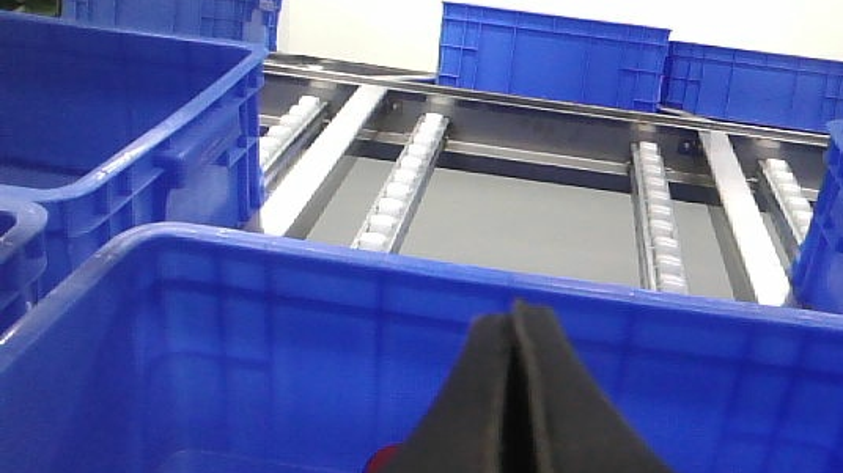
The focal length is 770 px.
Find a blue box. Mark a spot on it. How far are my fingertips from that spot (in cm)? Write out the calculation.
Where the fingertips would meet: at (518, 370), depth ≈ 11.7 cm
Blue box: at (588, 62), depth ≈ 147.0 cm
Ahead = object depth - fingertip depth = 147.0 - 11.7 = 135.3 cm
Right of the fingertips ≈ 17.0 cm
Down from the fingertips ≈ -21.5 cm
Straight-line distance = √(ahead² + right² + down²) = √(135.3² + 17.0² + (-21.5)²) = 138.0 cm
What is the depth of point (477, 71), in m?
1.483
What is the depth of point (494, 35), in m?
1.468
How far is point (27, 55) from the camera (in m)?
0.758
